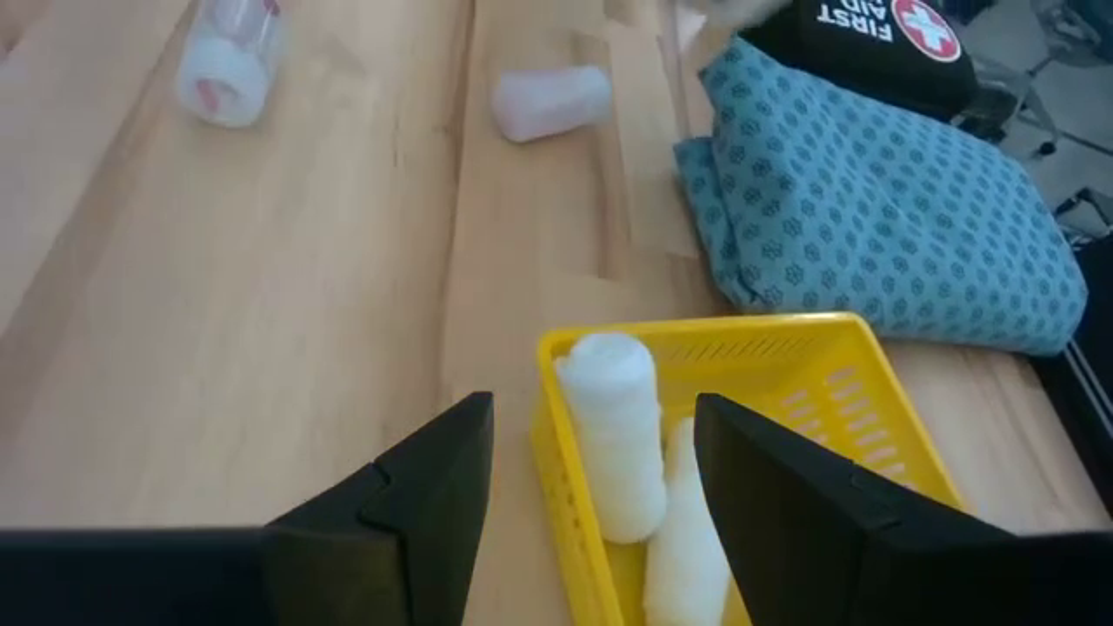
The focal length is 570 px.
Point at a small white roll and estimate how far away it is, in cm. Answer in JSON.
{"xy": [609, 372], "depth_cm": 17.5}
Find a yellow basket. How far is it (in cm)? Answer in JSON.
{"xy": [797, 366], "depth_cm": 25.1}
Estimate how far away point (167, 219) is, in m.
0.215
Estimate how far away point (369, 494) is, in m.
0.066
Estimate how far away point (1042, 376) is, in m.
0.363
